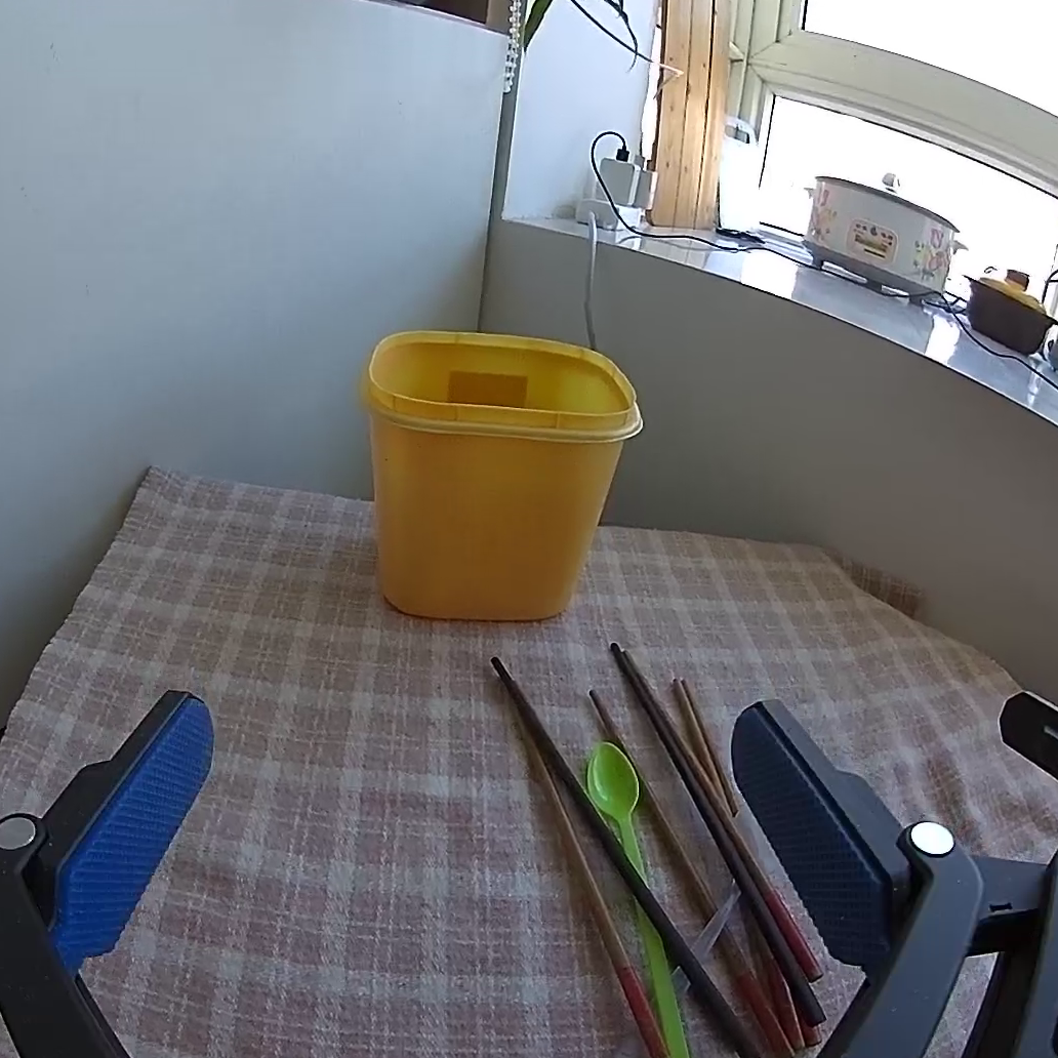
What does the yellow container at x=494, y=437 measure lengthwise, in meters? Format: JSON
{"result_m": 0.169}

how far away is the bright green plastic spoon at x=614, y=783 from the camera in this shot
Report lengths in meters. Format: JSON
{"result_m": 0.273}

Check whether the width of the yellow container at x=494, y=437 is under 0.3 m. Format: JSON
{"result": true}

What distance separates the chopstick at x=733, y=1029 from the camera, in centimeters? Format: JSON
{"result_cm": 17.1}

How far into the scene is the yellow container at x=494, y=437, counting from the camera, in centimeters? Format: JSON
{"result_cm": 28.8}

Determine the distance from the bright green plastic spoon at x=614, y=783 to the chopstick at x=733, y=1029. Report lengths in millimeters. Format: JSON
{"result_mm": 132}

